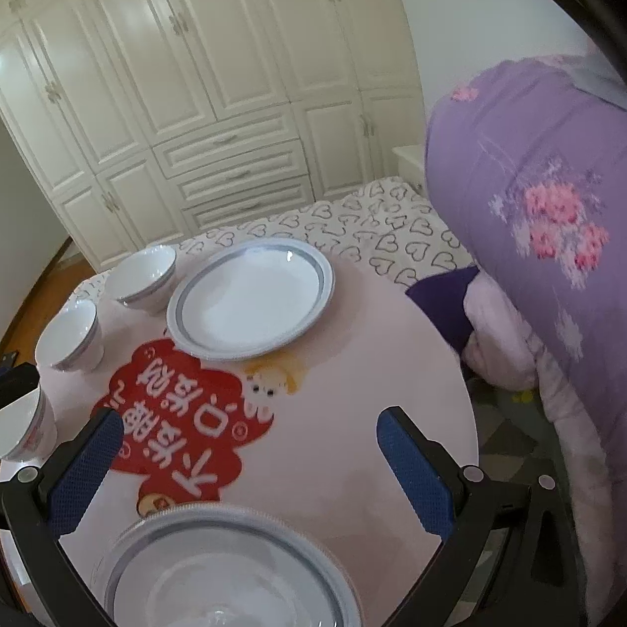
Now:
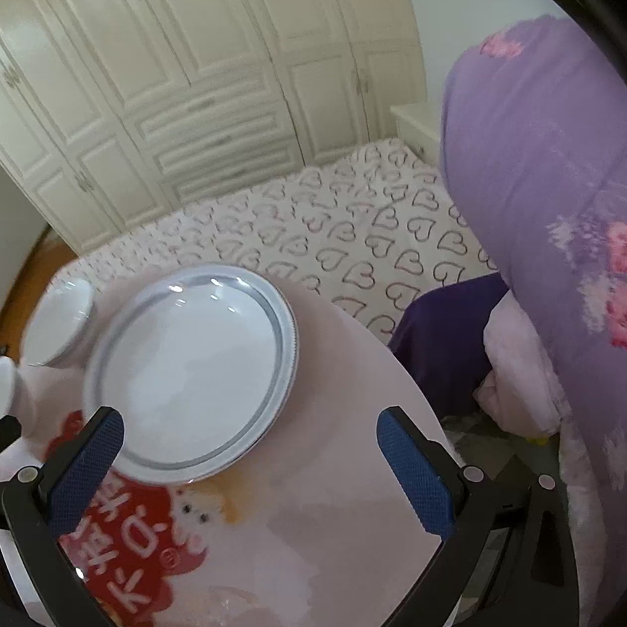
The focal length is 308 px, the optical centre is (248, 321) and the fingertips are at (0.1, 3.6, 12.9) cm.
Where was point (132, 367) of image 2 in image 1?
[205, 303]
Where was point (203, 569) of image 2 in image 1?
[269, 434]
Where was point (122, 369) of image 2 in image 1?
[196, 305]
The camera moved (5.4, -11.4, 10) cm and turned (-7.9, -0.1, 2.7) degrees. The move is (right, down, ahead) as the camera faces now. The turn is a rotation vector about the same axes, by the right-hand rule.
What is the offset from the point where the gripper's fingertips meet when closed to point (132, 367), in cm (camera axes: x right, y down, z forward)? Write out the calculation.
Match in image 1: (205, 303)
Lens distortion: small
With the camera's turn undone = (205, 303) rotated by (7.9, 0.1, -2.7) degrees = (203, 262)
Parallax in y = 262 - 367 = -105 px
Pixels from centre = 262 - 321 = -59 px
Depth = (focal length * move down - pixels from centre * move ahead) / parallax = (308 * (-11.4) - (-59) * 10) / (-105) = (-3511.2 - (-590)) / (-105) = -2921.2 / (-105) = 27.8 cm
Right of the camera: about -11.2 cm
Down from the camera: about 4.4 cm
From the fingertips = (right, down, depth) - fingertips = (-11.2, 4.4, 27.8) - (0.1, 3.6, 12.9) = (-11.3, 0.8, 14.9) cm
Would closing now pinch that exact spot? no
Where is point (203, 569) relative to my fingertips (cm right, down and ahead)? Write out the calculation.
Match in image 1: (269, 434)
Lens distortion: too large to triangulate
Depth: about 16.1 cm
Right of the camera: about -3.2 cm
Down from the camera: about 17.4 cm
From the fingertips = (right, down, depth) - fingertips = (-3.2, 17.4, 16.1) - (0.1, 3.6, 12.9) = (-3.3, 13.8, 3.2) cm
Would closing now pinch that exact spot? no
